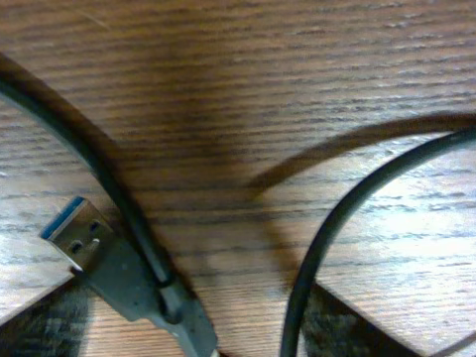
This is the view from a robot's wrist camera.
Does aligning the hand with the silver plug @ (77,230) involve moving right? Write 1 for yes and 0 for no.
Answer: 0
